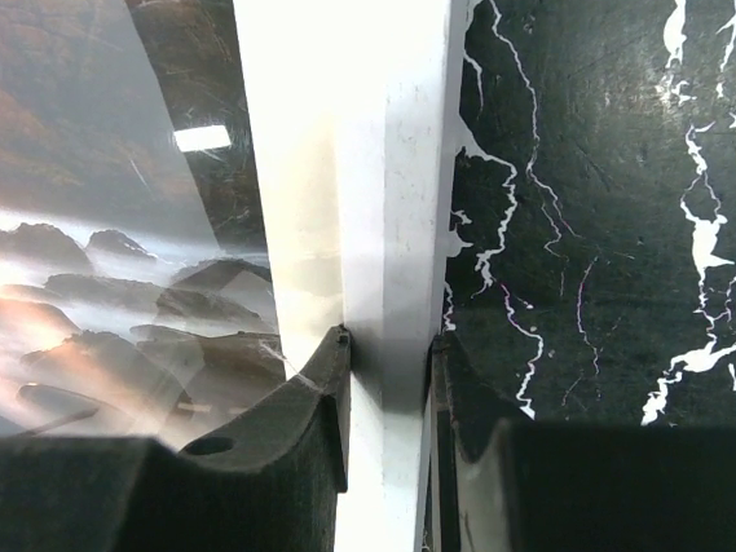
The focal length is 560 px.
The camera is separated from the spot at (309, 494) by 7.6 cm.
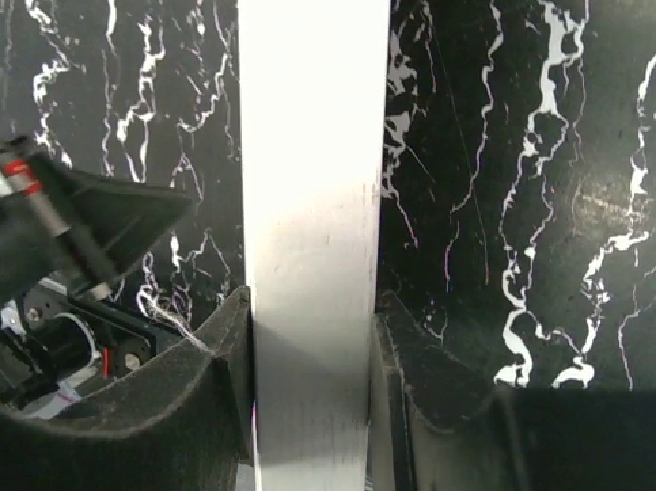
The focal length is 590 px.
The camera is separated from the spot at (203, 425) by 9.4 cm.
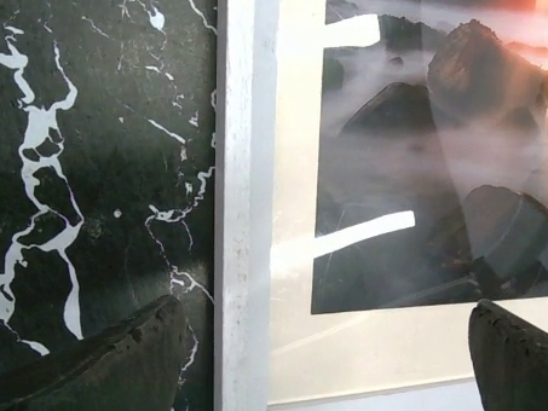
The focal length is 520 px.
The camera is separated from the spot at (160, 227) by 23.7 cm.
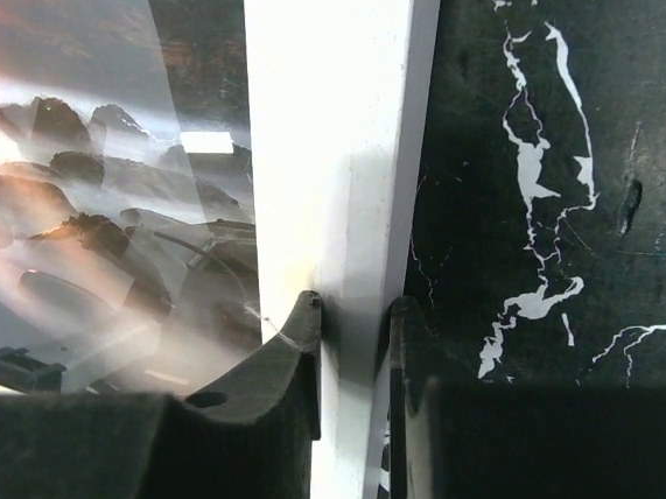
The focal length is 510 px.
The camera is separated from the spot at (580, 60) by 10.4 cm.
